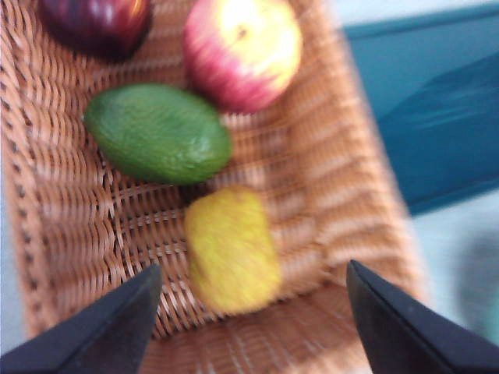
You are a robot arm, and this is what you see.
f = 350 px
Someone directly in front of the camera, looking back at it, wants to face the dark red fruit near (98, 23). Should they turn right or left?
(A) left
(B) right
(B)
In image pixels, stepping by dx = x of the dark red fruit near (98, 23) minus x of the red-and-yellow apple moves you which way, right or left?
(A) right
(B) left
(B)
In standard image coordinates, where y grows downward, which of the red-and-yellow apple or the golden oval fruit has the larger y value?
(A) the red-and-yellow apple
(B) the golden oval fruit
(B)
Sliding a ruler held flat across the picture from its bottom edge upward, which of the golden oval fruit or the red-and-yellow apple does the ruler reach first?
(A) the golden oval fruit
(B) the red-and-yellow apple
(A)
